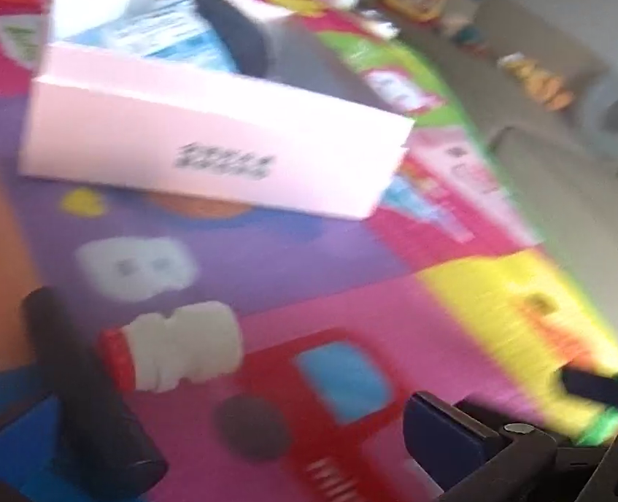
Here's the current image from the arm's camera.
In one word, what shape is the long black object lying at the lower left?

Cylindrical

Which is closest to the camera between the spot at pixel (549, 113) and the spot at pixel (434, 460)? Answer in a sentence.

Of the spot at pixel (434, 460) and the spot at pixel (549, 113), the one nearer the lens is the spot at pixel (434, 460).

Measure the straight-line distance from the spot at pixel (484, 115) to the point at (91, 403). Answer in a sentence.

In the real scene, the spot at pixel (484, 115) and the point at (91, 403) are separated by 142.9 cm, point to point.

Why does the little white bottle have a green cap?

It doesn't; the cap is red.

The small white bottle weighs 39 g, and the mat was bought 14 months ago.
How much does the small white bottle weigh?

39 g

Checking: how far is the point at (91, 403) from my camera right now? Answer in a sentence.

Looking through the camera, the point at (91, 403) is about 13.7 cm away.

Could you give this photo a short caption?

Open box and small bottle on a colorful mat

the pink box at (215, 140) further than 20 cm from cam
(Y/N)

Y.

